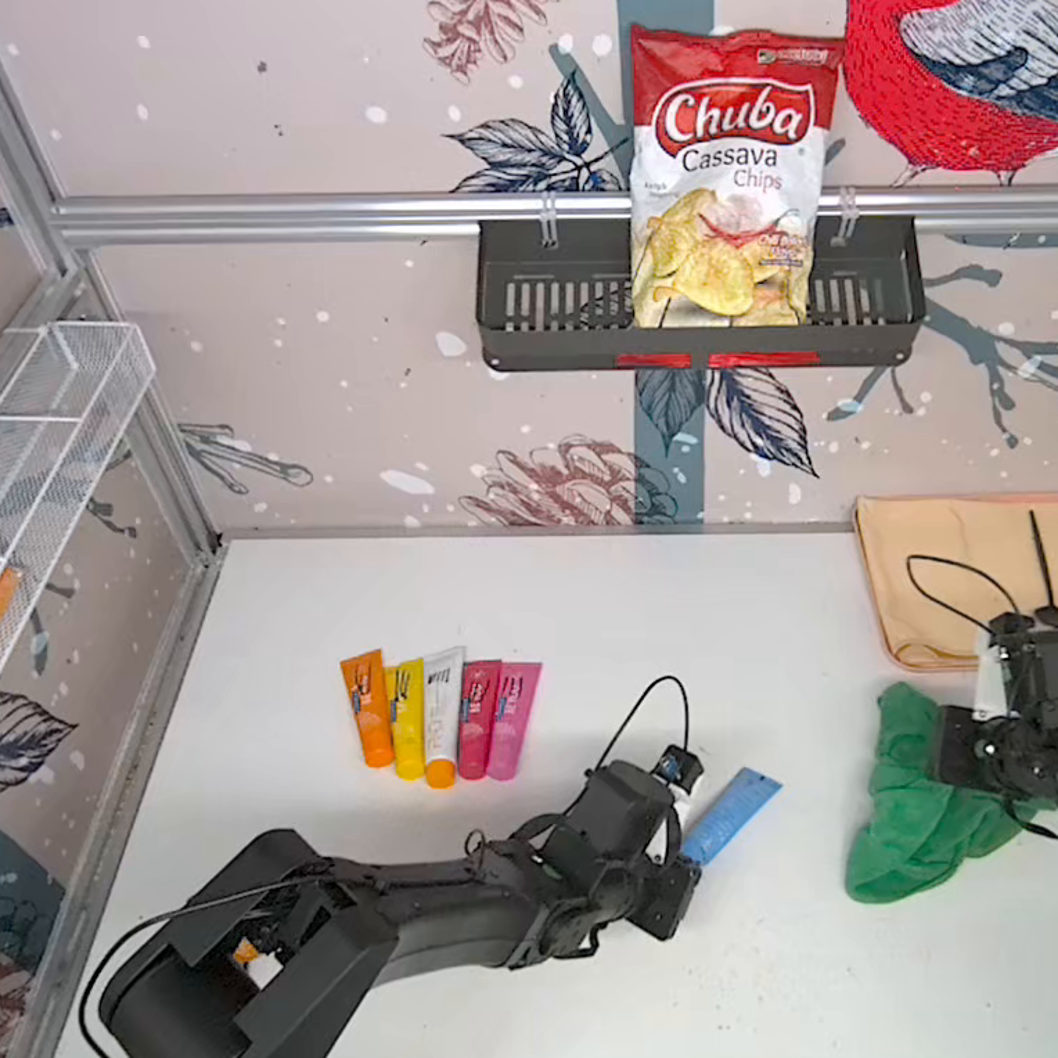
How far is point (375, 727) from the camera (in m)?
1.034
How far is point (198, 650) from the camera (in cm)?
113.0
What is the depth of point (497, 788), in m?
1.016
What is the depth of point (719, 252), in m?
0.872
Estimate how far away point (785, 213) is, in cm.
87.2
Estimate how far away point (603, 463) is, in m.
1.223
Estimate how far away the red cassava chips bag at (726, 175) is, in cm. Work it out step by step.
Edges: (628, 175), (824, 175)
Physical size ≈ 17.1 cm
Size in the image = 824 - 628 = 196 px
Focal length ≈ 1010 px
Depth = focal length * physical size / size in the image = 1010 * 17.1 / 196 = 88.1 cm
